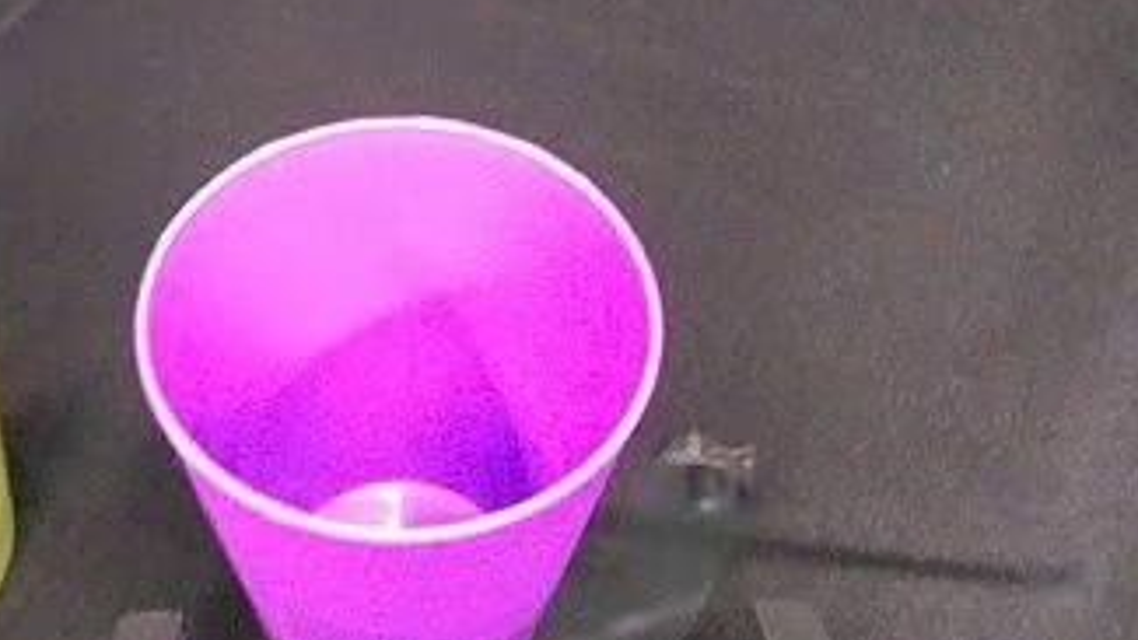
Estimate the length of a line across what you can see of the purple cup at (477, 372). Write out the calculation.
Real size ≈ 6.0 cm
Opposite edges: (207, 511), (653, 282)
Size in pixels = √((653 - 207)² + (511 - 282)²) = 501 px
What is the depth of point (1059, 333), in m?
0.267
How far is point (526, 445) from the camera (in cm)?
21.8
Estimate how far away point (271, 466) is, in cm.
22.1
